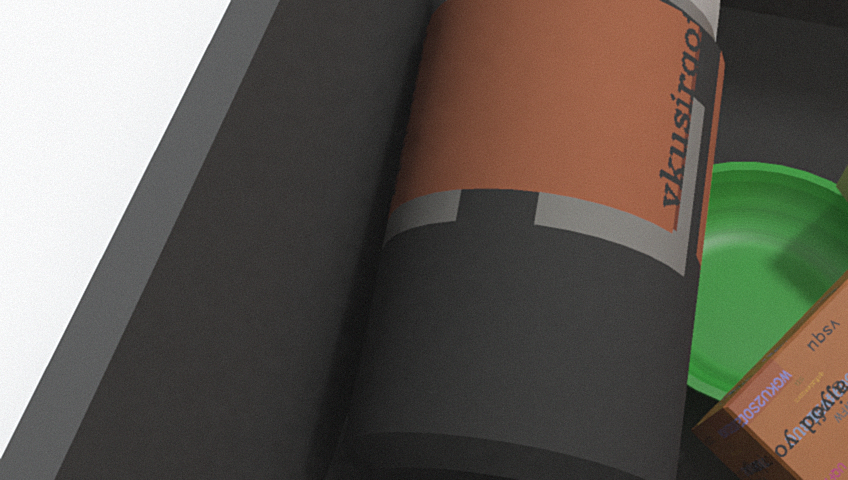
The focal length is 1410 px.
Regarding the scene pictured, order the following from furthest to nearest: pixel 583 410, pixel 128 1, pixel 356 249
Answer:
pixel 128 1 > pixel 356 249 > pixel 583 410

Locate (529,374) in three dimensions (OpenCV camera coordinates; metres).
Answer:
(0.022, 0.028, 0.292)

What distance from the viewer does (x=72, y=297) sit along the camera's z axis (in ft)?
1.316

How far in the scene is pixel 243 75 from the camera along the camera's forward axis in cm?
21.9

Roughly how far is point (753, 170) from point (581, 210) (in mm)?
119

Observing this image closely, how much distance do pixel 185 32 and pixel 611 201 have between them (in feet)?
0.689

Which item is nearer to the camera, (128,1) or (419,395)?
(419,395)

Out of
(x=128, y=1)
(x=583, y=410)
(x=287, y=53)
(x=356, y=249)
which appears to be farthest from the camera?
(x=128, y=1)

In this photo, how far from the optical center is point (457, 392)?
0.964ft

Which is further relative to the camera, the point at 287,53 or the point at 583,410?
the point at 583,410

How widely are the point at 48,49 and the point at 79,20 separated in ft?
0.053

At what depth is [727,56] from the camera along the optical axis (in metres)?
0.462

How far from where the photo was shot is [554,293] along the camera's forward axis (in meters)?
0.299

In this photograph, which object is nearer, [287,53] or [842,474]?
[287,53]

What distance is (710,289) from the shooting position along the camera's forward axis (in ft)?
1.305

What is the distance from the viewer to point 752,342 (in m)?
0.387

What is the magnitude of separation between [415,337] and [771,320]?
0.131 m

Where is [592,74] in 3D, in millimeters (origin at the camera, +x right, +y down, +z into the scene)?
(38, -37, 316)

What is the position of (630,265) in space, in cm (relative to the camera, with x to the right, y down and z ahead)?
(4.5, 0.6, 30.6)

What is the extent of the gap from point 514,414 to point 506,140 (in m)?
0.063

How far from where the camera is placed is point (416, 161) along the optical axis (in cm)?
32.9

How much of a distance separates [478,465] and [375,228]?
0.088 metres

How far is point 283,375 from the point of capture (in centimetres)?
29.0
